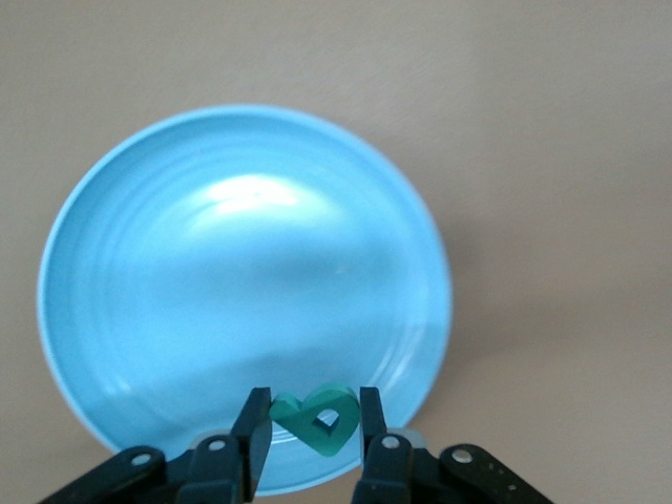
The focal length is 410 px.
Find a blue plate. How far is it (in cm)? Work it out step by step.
Pixel: (211, 273)
Opposite edges: (38, 302), (444, 250)
Size in pixels = sqrt((444 - 38)^2 + (302 - 250)^2) = 409 px
True size: about 19.4 cm
Depth = focal length * true size / size in pixels = 410 * 19.4 / 409 = 19.4 cm
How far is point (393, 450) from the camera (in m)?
0.11
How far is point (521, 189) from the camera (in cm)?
22.7
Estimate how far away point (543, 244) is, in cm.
23.3
